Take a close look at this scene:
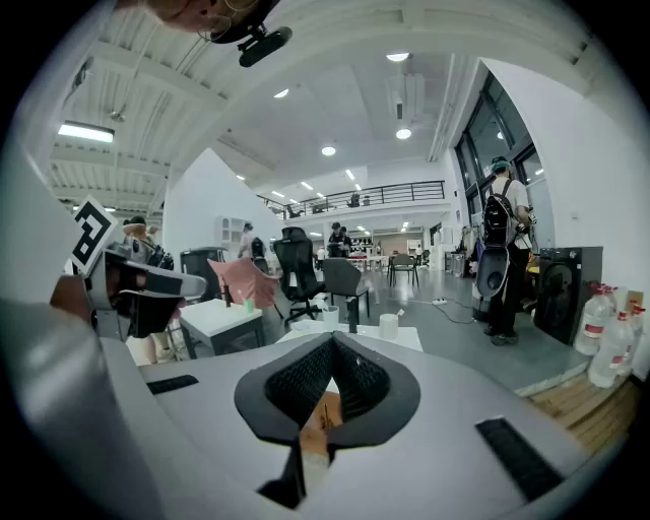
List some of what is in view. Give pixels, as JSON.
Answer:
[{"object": "toothbrush", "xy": [398, 314]}]

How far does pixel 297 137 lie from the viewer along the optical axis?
16.068 feet

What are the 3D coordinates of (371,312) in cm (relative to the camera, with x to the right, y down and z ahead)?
(54.7, 75.9, 206.7)

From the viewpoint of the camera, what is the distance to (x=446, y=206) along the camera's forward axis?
4.904 m

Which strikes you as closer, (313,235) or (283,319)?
(283,319)

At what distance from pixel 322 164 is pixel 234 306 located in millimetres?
6990

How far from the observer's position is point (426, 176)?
522.3 centimetres

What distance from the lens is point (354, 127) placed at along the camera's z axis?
4.435m

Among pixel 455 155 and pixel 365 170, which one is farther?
pixel 365 170

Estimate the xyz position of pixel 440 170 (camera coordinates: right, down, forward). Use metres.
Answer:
(4.403, -3.631, 4.984)

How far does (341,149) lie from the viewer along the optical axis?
18.227ft

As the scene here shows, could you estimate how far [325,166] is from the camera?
20.717 ft

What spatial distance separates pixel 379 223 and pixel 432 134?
4165 mm

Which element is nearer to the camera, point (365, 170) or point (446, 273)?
point (446, 273)

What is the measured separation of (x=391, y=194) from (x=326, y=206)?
2823mm

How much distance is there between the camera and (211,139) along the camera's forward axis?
4056 millimetres

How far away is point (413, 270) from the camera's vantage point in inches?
127.84

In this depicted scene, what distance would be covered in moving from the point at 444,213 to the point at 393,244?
2537 millimetres
